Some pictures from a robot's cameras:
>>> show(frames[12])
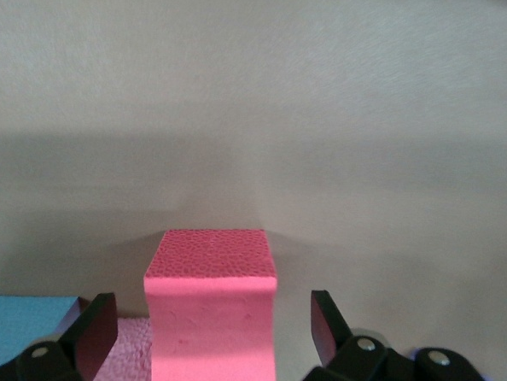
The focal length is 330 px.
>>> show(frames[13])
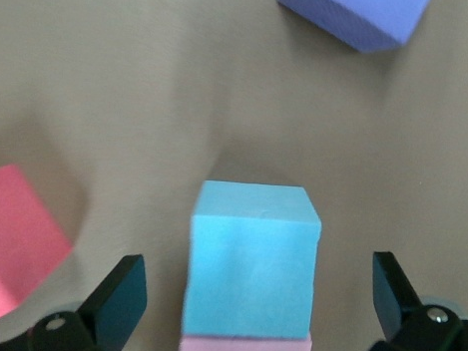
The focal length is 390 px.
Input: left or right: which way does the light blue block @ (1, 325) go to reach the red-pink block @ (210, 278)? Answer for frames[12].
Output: Right
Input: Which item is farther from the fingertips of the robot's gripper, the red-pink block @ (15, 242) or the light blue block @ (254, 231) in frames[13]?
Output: The red-pink block
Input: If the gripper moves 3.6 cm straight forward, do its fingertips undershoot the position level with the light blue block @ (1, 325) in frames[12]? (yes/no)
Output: No
